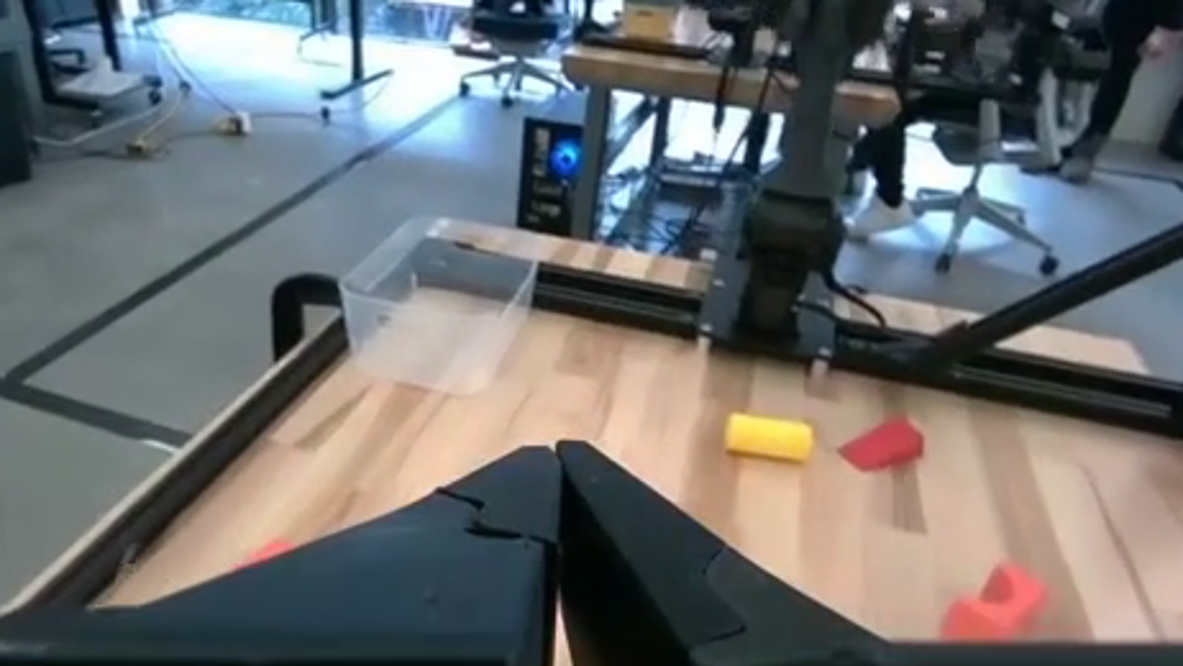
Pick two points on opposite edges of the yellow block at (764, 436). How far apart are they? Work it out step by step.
True size ≈ 6.5 cm
Edges: (725, 432), (811, 443)
Size in pixels = sqrt((811 - 725)^2 + (443 - 432)^2) = 87 px
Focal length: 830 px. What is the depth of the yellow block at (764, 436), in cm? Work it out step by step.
Depth = focal length * true size / size in pixels = 830 * 6.5 / 87 = 62.0 cm
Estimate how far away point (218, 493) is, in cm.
59.0
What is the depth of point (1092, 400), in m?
0.724
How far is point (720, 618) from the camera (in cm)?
6.2
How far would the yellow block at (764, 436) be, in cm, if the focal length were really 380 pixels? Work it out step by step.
Depth = focal length * true size / size in pixels = 380 * 6.5 / 87 = 28.4 cm
